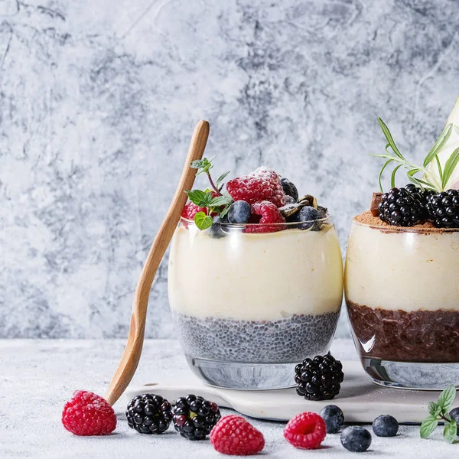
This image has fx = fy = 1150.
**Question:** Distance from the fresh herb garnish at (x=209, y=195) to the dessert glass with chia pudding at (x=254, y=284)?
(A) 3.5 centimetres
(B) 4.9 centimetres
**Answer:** (B) 4.9 centimetres

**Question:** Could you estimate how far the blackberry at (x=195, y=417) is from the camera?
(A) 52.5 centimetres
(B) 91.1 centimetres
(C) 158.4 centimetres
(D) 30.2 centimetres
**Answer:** (A) 52.5 centimetres

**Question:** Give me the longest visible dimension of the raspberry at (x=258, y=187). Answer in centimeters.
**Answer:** 2.8 centimetres

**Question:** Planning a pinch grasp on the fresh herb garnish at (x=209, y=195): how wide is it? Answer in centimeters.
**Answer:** 2.0 centimetres

